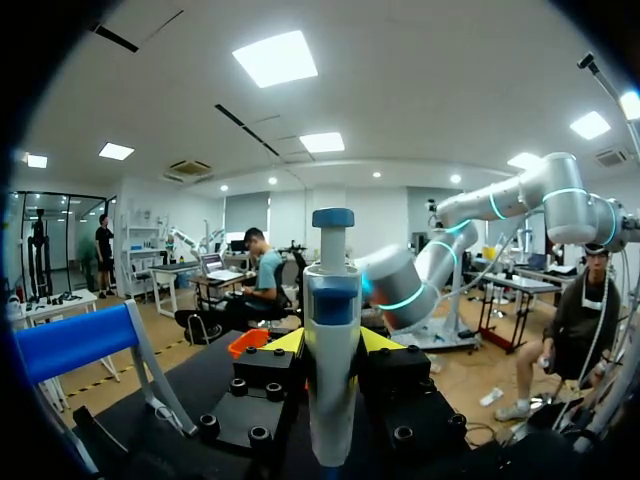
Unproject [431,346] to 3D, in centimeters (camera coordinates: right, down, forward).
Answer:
(99.7, 95.3, 177.5)

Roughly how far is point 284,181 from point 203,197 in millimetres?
2609

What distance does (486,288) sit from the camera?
80.33 inches

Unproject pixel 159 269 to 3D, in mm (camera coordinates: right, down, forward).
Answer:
(-2481, 281, 2338)

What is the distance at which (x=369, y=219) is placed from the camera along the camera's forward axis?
17.113 ft

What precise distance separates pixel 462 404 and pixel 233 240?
20.386ft

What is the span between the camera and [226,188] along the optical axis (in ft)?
15.932

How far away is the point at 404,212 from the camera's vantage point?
5115 millimetres

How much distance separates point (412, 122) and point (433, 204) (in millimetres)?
1158

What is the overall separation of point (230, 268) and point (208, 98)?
1.992 metres

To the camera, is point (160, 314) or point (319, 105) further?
point (160, 314)

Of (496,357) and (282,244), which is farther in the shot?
(282,244)

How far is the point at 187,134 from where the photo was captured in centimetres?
211.8

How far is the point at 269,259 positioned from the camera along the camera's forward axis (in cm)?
173.5

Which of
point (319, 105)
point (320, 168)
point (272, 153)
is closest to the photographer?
point (319, 105)

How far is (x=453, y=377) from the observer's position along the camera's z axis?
1331 mm

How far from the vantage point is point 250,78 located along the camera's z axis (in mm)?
1381

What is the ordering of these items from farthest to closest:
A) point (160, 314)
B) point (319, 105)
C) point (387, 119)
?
point (160, 314) → point (387, 119) → point (319, 105)

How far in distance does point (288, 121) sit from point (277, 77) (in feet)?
3.031

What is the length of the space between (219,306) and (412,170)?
161.16 inches

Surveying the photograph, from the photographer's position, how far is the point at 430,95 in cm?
159.4

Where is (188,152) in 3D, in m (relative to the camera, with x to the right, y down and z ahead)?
(-2.351, -1.618, 2.663)
